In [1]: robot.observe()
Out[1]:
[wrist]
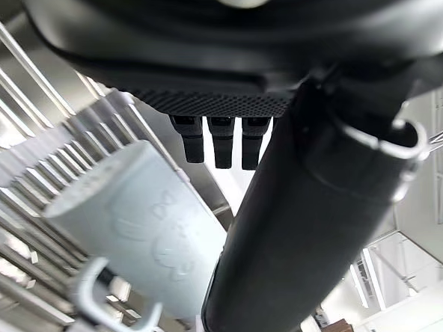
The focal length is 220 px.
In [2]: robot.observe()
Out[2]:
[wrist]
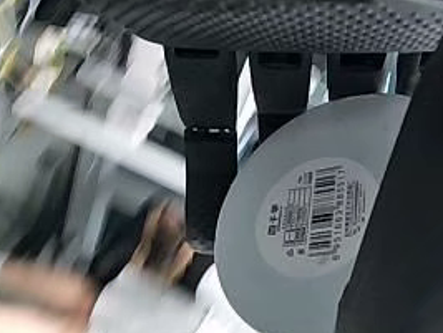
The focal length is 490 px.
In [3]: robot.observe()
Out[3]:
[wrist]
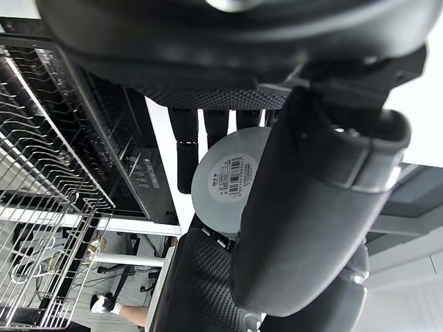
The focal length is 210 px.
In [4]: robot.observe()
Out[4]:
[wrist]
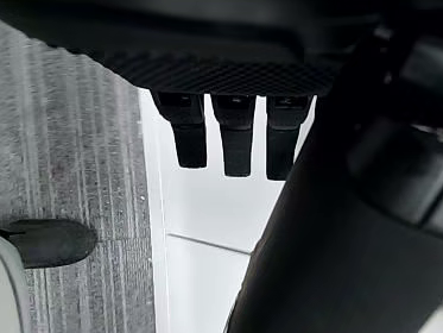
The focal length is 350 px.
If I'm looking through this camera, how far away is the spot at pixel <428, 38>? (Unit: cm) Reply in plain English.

The spot at pixel <428, 38> sits 4.4 centimetres from the camera.

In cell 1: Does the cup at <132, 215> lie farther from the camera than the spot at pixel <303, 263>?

yes

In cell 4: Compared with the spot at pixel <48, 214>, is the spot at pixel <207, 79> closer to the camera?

yes

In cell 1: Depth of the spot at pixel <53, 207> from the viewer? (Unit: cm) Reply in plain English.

Measured from the camera, the spot at pixel <53, 207> is 14.1 centimetres away.

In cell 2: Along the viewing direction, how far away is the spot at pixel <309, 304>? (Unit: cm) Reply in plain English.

As far as I can tell, the spot at pixel <309, 304> is 9.7 centimetres from the camera.

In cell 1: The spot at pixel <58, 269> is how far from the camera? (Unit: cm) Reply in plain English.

The distance between the lens and the spot at pixel <58, 269> is 13.5 centimetres.

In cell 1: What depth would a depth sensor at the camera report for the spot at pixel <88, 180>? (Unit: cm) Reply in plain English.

The estimated depth of the spot at pixel <88, 180> from the camera is 16.1 centimetres.

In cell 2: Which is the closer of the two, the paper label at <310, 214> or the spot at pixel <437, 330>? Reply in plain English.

Looking at the paper label at <310, 214> and the spot at pixel <437, 330>, what sits nearer the lens is the spot at pixel <437, 330>.

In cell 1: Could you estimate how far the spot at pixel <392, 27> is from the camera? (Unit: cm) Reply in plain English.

The picture puts the spot at pixel <392, 27> at a depth of 3.8 centimetres.

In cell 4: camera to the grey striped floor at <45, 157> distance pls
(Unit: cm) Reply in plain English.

The distance from the camera to the grey striped floor at <45, 157> is 55.3 centimetres.

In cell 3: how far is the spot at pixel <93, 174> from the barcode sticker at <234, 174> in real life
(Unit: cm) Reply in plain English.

The distance from the barcode sticker at <234, 174> to the spot at pixel <93, 174> is 51.8 centimetres.

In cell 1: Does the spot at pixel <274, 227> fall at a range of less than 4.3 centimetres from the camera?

no

